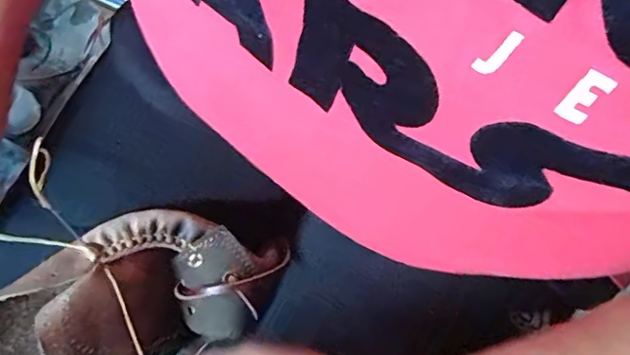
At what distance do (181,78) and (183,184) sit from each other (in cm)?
8.0

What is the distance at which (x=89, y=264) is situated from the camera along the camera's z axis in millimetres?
278

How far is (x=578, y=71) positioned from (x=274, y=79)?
0.107 meters

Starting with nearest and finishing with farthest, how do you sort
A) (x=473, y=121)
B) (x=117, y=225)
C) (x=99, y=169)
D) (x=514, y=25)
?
1. (x=514, y=25)
2. (x=473, y=121)
3. (x=117, y=225)
4. (x=99, y=169)

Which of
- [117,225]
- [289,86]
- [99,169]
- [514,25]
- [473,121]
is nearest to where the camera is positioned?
[514,25]

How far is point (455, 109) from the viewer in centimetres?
14.9

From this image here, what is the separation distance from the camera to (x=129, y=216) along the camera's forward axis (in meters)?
0.289

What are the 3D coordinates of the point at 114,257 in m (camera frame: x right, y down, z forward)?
(-0.109, 0.043, 0.285)

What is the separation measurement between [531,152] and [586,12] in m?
0.042

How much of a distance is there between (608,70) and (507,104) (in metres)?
0.024

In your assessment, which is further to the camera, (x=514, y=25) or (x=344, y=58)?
(x=344, y=58)

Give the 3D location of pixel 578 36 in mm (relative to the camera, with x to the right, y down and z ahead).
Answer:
(60, -32, 122)

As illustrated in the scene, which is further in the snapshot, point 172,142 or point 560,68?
point 172,142

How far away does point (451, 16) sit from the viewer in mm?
133

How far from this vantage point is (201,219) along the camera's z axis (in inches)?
11.85

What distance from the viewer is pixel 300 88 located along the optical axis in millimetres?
194

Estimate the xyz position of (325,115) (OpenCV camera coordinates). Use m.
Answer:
(0.004, -0.023, 0.194)

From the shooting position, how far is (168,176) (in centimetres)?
32.4

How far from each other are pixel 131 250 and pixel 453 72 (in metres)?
0.214

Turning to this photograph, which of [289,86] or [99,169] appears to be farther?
[99,169]

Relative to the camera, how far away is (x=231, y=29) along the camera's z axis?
0.651 ft

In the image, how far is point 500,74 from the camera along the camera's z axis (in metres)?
0.135

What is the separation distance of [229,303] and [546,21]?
0.231 meters
